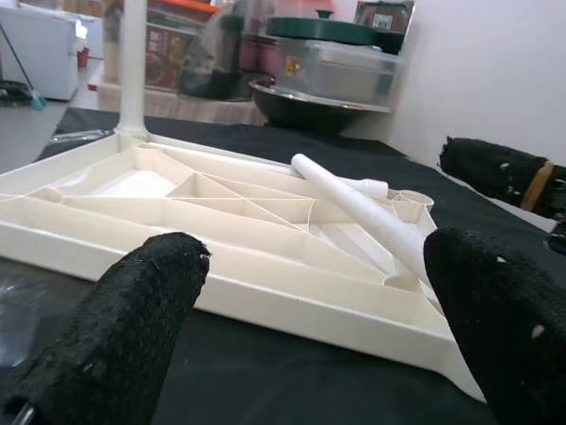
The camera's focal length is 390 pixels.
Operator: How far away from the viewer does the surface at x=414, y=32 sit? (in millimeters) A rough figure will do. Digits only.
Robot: 1056
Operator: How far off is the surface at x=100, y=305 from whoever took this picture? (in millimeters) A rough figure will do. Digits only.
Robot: 66
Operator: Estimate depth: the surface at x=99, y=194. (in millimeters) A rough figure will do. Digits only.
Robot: 470
